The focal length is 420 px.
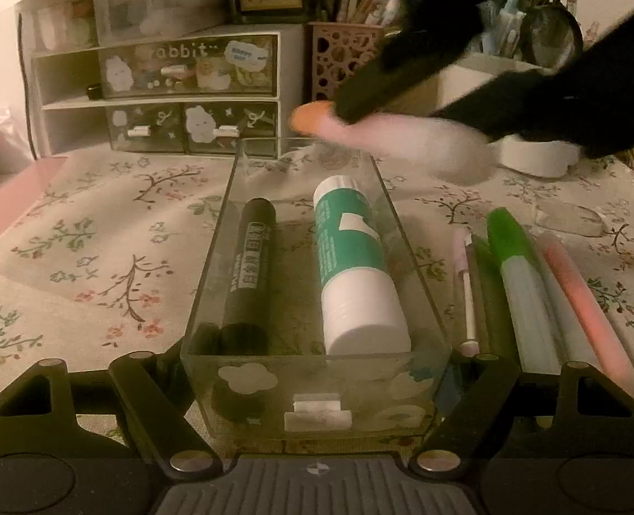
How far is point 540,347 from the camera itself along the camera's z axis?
12.9 centimetres

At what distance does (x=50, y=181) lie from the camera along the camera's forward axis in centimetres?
27.8

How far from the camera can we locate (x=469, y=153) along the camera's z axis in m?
0.10

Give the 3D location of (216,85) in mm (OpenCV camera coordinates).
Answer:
(-71, -121, 273)

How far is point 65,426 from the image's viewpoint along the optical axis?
0.06m

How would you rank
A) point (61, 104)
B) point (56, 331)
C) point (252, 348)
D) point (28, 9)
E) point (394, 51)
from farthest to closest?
point (61, 104)
point (28, 9)
point (56, 331)
point (252, 348)
point (394, 51)

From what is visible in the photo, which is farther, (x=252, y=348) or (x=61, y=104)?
(x=61, y=104)

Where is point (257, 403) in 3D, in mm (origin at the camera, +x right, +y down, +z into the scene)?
(-15, 38, 104)

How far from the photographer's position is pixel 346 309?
139mm

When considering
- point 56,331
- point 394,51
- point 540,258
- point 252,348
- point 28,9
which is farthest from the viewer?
point 28,9

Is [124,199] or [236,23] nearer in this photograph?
[124,199]

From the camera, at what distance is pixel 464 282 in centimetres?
18.8

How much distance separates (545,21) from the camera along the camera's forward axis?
25.0 cm

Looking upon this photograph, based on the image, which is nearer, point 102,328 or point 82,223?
point 102,328

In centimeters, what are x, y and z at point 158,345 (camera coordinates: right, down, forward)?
(-6.3, 3.5, 15.7)

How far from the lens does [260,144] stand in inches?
11.64

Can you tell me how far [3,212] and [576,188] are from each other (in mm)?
445

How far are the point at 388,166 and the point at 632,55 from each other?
22.5cm

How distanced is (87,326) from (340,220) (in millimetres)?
122

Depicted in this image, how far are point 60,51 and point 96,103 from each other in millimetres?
56

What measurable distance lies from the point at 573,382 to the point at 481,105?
8.4 cm

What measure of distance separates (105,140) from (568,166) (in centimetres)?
40.3

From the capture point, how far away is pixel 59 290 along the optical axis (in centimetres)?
17.9
